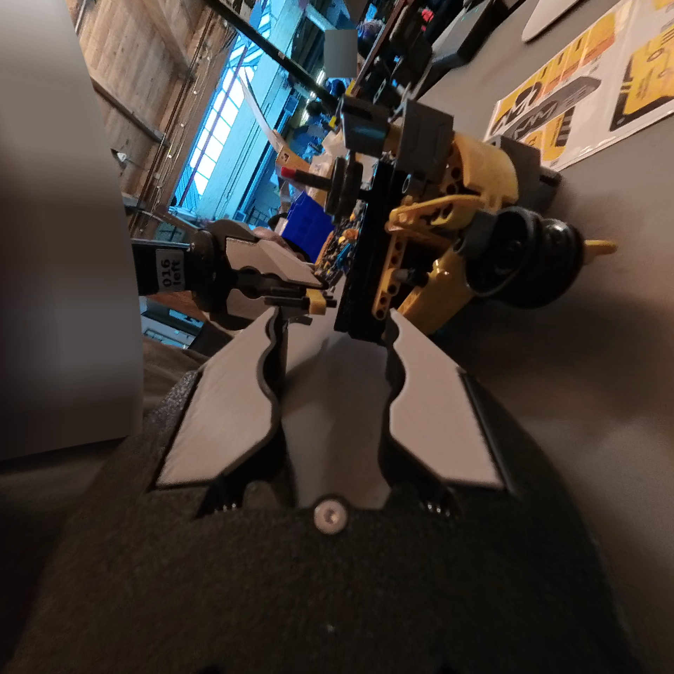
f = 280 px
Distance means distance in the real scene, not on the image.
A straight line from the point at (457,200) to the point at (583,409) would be 90 mm long.
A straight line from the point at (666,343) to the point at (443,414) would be 84 mm long.
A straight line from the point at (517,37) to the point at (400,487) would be 430 mm long.
